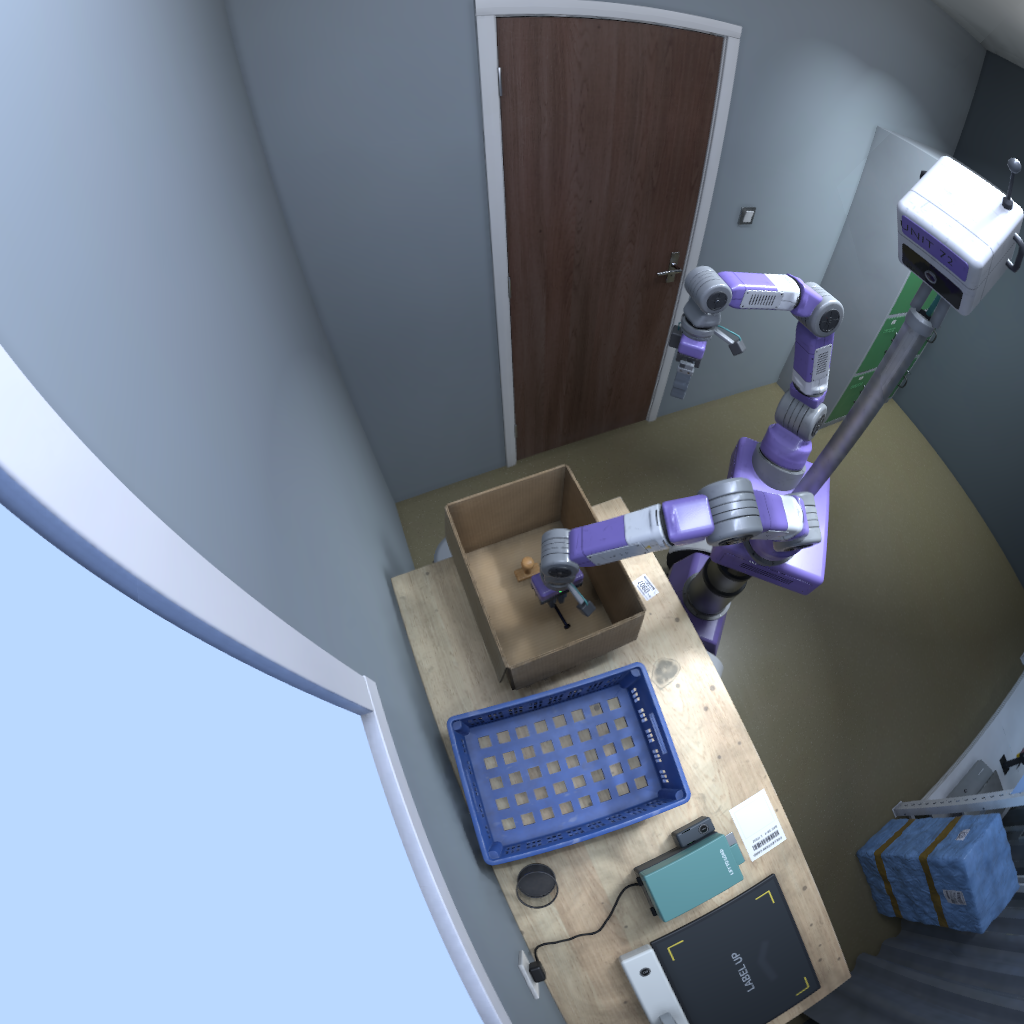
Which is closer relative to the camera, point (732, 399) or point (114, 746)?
point (114, 746)

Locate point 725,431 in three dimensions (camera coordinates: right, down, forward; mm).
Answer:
(1228, -463, 2556)

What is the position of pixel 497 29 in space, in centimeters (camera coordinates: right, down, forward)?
(-3.8, -126.6, 80.6)

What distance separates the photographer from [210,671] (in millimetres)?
212

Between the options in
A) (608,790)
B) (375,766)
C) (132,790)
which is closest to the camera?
(132,790)

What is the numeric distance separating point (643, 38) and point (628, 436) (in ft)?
6.386

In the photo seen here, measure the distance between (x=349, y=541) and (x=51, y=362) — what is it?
0.695 meters

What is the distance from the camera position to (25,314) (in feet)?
0.403

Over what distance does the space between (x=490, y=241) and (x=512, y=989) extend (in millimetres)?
1844

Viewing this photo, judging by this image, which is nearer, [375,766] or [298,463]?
[375,766]

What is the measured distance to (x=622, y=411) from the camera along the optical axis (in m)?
2.454

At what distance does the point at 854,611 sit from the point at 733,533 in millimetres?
1961

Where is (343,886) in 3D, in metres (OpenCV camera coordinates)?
(-0.109, 0.243, 0.232)

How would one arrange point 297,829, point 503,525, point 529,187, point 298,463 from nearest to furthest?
point 297,829 < point 298,463 < point 503,525 < point 529,187

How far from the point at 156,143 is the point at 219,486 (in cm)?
34.7

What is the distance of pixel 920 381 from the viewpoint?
241.9 cm

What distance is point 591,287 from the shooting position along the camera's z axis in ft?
5.591

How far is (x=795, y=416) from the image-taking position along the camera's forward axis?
1034 millimetres

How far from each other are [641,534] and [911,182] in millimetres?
2252

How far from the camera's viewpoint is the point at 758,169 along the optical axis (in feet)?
4.576

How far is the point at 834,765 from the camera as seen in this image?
159.3cm

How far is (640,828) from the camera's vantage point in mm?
855

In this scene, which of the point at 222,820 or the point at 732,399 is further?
the point at 732,399
